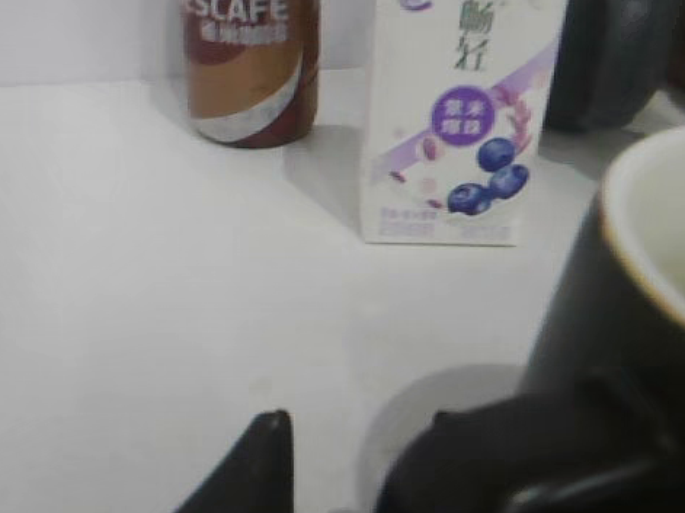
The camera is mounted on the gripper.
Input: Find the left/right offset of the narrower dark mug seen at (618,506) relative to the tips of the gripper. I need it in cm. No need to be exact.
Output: 3 cm right
